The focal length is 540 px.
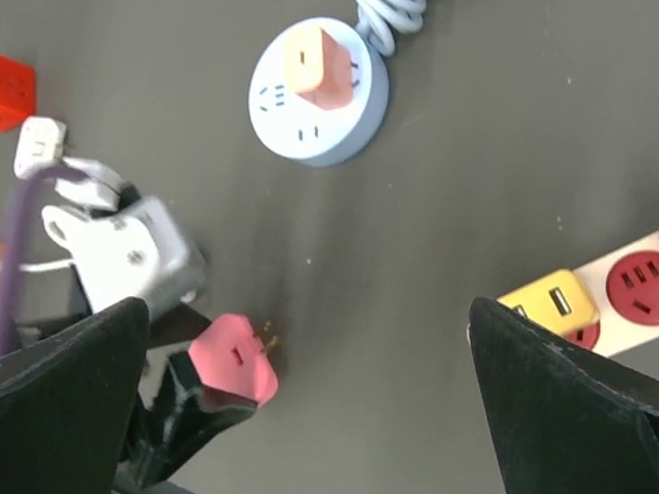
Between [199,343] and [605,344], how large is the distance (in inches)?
10.18

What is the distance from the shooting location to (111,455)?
0.122 m

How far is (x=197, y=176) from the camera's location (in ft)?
1.476

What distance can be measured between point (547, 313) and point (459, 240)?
0.349 feet

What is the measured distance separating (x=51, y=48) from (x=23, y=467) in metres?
0.603

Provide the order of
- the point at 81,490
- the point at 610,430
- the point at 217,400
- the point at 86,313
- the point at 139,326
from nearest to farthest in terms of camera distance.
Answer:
the point at 610,430 < the point at 81,490 < the point at 139,326 < the point at 86,313 < the point at 217,400

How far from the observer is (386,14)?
0.333 meters

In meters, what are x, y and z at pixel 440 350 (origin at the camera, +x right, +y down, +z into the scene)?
(0.069, 0.065, 0.338)

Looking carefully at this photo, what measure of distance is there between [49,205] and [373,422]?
15.78 inches

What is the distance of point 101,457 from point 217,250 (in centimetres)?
31.9

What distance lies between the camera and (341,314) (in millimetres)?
373

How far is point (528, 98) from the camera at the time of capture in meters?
0.328

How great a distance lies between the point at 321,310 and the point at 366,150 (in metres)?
0.117

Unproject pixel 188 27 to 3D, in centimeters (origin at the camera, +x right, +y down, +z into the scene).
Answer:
(-12.6, -19.7, 47.3)

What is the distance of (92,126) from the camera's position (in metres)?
0.522

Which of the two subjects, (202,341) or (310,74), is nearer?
(310,74)

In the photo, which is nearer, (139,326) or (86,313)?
(139,326)

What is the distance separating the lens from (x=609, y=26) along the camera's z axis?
0.309 m

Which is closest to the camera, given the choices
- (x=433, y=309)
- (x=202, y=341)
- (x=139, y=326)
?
(x=139, y=326)

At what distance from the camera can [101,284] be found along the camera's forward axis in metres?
0.214

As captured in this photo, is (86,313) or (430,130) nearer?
(86,313)

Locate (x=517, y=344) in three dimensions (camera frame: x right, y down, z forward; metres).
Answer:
(0.040, 0.021, 0.115)

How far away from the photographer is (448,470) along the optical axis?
32.9 centimetres
